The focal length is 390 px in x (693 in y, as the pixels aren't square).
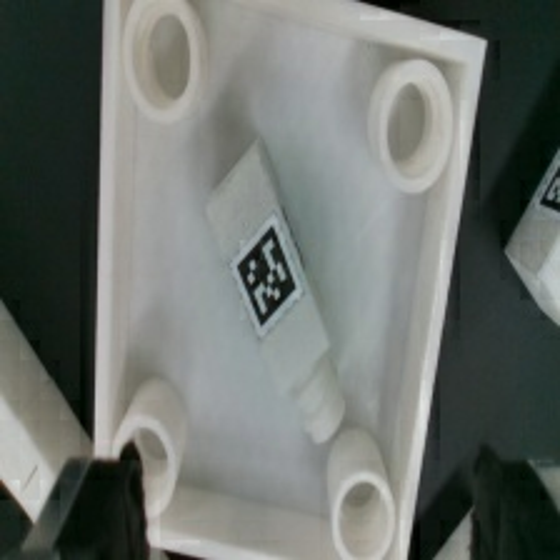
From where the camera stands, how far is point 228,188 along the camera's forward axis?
17.5 centimetres

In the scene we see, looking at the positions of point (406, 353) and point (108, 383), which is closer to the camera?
point (108, 383)

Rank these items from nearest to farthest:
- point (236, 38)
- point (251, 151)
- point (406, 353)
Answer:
1. point (251, 151)
2. point (236, 38)
3. point (406, 353)

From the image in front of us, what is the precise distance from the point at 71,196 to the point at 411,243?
7.06 inches

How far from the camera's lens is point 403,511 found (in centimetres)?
20.5

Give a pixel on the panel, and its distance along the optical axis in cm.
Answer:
[176,278], 21.2 cm

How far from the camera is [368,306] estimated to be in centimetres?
21.4

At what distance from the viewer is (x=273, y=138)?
20.1 centimetres

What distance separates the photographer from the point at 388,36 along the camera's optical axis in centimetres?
17.4

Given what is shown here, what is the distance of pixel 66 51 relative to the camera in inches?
7.74

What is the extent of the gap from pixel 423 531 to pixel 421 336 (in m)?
0.083

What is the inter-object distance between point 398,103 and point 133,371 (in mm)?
162

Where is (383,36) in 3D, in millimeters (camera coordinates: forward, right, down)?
(174, 44, -59)

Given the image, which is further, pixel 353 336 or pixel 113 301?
pixel 353 336

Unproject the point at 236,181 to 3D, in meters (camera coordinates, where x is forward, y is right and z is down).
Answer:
(0.174, -0.021, -0.023)

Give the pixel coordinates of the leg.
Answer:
[281,291]

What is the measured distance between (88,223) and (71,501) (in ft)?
0.522

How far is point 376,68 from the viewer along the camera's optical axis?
7.73 inches

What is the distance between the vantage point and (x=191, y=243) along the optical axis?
20.9 cm
